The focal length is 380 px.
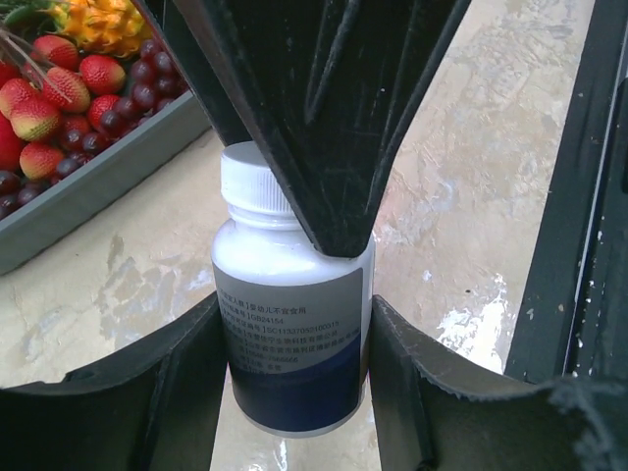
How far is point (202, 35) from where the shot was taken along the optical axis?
0.220ft

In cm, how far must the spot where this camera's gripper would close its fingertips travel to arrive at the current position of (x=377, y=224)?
18.7

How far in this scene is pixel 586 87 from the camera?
362 mm

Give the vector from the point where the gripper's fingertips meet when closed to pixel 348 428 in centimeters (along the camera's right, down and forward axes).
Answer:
(2.8, 10.5, 11.2)

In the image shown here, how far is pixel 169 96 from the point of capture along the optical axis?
0.344 m

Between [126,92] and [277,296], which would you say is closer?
[277,296]

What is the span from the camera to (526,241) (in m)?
0.303

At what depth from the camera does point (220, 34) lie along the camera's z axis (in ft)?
0.207

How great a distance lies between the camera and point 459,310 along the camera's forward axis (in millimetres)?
286

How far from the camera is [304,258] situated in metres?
0.101

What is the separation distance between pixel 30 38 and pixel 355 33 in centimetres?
45.9

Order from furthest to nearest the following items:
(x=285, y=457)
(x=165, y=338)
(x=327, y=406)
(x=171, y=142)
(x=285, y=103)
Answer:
(x=171, y=142), (x=285, y=457), (x=327, y=406), (x=165, y=338), (x=285, y=103)

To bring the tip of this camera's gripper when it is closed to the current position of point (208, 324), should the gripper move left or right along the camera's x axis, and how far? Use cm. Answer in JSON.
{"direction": "left", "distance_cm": 2.5}

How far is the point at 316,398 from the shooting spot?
11.5 cm

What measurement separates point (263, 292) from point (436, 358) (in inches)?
1.82

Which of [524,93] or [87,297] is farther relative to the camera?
[524,93]

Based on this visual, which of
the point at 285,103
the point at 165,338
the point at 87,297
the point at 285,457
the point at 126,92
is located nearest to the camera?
the point at 285,103

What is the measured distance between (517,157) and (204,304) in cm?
31.4

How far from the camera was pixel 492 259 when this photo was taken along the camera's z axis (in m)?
0.299

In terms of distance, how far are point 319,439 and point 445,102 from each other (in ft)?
1.035

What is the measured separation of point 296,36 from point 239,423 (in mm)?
265

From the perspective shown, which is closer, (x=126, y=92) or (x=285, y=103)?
(x=285, y=103)

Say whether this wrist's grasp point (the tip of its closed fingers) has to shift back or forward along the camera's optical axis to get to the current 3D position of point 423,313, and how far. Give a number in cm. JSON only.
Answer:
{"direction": "forward", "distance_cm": 13.9}

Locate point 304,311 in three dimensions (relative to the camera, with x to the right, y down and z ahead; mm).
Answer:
(-4, 20, 103)

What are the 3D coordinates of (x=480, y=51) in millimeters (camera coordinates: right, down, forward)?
(166, -194, 394)

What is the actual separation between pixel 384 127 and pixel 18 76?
1.402ft

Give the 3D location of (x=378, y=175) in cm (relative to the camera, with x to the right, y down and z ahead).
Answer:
(1.4, -1.5, 9.2)
